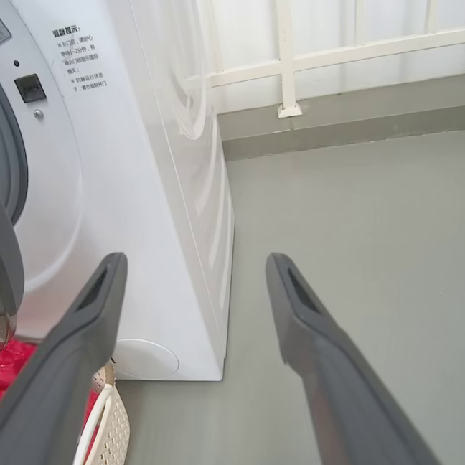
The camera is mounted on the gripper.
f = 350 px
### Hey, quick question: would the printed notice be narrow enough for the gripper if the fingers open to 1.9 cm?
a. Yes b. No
b.

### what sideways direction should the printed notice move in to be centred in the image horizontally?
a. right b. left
a.

